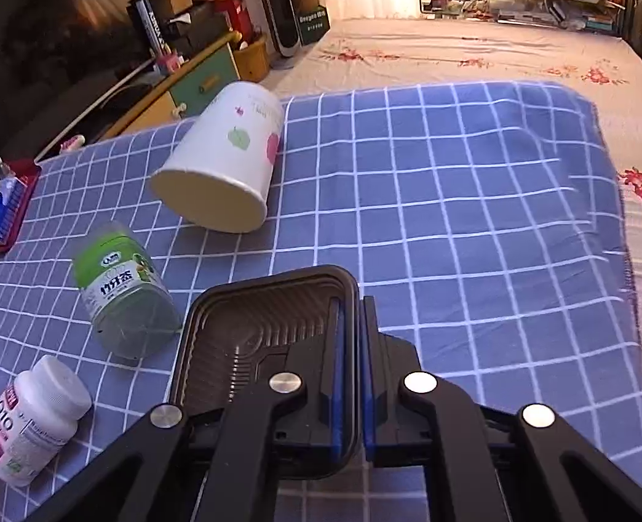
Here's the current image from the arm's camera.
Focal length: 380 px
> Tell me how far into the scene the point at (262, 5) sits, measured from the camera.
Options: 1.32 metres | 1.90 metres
1.90 metres
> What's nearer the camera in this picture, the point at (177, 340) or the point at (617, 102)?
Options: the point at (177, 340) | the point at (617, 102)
the point at (177, 340)
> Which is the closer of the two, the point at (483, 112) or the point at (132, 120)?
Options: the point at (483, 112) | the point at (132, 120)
the point at (483, 112)
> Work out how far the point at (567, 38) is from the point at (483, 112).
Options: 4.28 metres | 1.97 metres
1.97 metres
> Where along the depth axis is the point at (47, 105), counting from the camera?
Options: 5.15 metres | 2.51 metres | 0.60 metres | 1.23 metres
1.23 metres
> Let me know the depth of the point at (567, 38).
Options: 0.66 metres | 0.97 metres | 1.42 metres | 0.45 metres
1.42 metres
